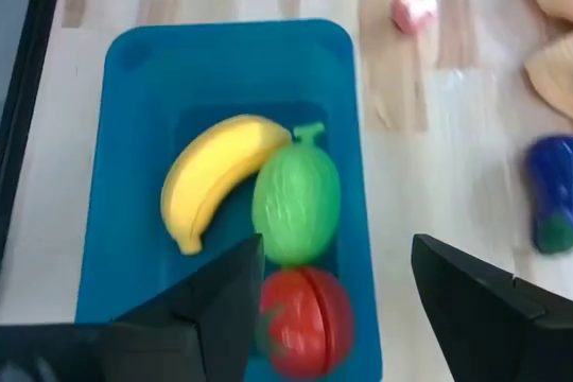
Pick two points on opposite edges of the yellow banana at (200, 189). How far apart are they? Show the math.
True span ≈ 8.3 cm
Edge pixels: (166, 231), (260, 117)
Span in pixels = sqrt((260 - 166)^2 + (231 - 117)^2) = 148 px
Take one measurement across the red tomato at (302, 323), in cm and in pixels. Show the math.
True span ≈ 3.9 cm
Edge pixels: (268, 330), (352, 313)
Span in pixels = sqrt((352 - 268)^2 + (330 - 313)^2) = 86 px
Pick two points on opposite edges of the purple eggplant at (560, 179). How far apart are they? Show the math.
True span ≈ 6.9 cm
Edge pixels: (560, 135), (560, 252)
Span in pixels = 252 - 135 = 117 px
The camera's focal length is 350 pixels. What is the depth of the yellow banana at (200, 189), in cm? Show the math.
Distance from the camera = focal length * true span / span in pixels = 350 * 8.3 / 148 = 19.6 cm
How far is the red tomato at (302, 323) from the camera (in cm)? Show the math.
Distance from the camera = focal length * true span / span in pixels = 350 * 3.9 / 86 = 15.9 cm
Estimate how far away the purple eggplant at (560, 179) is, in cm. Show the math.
Distance from the camera = focal length * true span / span in pixels = 350 * 6.9 / 117 = 20.6 cm
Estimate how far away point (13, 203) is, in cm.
22.2
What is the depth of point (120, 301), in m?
0.164
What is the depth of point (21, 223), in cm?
21.9
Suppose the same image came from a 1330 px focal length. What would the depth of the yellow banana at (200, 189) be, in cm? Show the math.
Distance from the camera = focal length * true span / span in pixels = 1330 * 8.3 / 148 = 74.6 cm
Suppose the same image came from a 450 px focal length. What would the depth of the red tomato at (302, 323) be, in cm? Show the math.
Distance from the camera = focal length * true span / span in pixels = 450 * 3.9 / 86 = 20.4 cm
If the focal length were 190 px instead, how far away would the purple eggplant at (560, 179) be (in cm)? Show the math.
Distance from the camera = focal length * true span / span in pixels = 190 * 6.9 / 117 = 11.2 cm
